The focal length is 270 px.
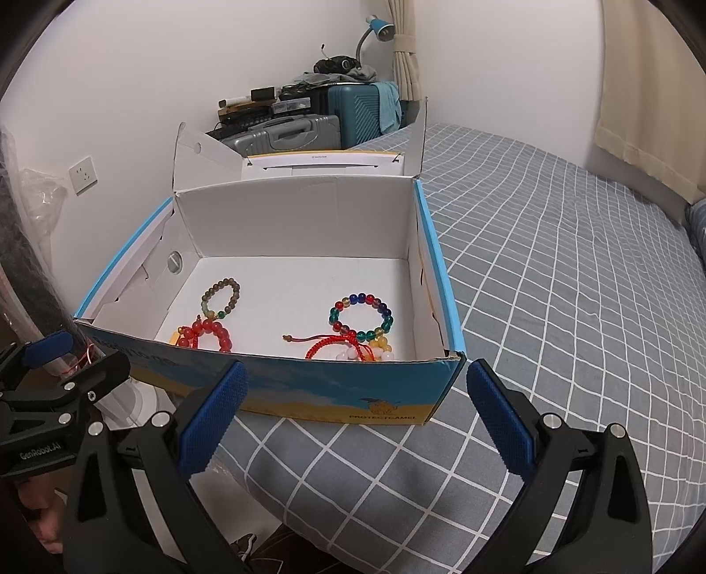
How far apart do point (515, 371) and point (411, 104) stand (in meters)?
1.315

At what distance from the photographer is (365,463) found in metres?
0.185

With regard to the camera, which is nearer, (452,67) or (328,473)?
(328,473)

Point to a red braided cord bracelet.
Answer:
[336, 347]

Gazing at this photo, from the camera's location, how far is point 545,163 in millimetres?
781

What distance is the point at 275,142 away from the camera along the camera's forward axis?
0.696 m

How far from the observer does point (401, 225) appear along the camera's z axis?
13.02 inches

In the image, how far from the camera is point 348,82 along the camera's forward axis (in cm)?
84.9

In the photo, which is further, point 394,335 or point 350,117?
point 350,117

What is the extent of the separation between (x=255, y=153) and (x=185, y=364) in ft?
2.262

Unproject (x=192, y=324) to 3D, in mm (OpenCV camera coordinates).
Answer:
(-209, 45, 290)

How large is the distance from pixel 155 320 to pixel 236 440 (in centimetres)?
19.5

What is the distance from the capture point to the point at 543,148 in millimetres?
852

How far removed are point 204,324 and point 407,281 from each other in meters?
0.252

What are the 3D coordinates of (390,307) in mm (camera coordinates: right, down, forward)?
(34, 22, 304)

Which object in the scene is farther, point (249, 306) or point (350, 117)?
point (350, 117)

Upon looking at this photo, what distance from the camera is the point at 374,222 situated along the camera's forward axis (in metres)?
0.331

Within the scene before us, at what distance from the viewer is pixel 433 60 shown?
0.891 meters
